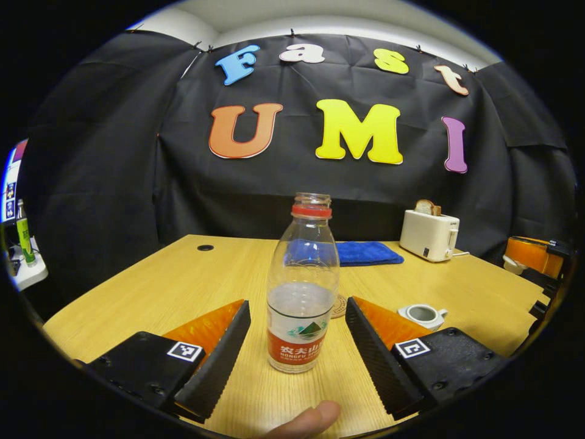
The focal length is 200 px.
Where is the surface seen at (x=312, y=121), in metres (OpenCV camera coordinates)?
(0.071, -0.423, 0.640)

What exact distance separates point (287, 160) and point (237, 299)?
539mm

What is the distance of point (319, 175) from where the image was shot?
657 millimetres

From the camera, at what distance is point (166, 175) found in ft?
2.15

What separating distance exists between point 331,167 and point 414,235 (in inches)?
15.47

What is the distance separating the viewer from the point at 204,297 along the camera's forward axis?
286 millimetres

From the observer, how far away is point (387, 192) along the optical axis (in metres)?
0.64

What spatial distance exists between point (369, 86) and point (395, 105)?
146 mm

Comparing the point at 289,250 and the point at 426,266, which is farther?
the point at 426,266

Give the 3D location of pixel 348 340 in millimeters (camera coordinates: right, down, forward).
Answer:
(72, 180, 199)

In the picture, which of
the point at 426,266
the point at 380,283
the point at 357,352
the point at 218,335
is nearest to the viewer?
the point at 218,335

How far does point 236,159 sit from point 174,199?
316 millimetres

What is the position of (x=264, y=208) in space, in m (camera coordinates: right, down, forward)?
(-0.102, -0.046, 0.685)

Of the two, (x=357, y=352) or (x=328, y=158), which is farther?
(x=328, y=158)

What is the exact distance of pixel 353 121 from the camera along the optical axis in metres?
0.62

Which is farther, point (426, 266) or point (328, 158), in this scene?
point (328, 158)

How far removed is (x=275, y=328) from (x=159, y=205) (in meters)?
0.77

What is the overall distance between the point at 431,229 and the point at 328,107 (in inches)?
24.26

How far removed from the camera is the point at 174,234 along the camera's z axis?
2.315 ft

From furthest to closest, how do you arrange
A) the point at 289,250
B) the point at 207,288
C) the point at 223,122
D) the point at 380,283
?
the point at 223,122 → the point at 380,283 → the point at 207,288 → the point at 289,250

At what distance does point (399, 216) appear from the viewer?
660 millimetres

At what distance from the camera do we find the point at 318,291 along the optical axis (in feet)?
0.40

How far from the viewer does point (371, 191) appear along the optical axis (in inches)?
25.34
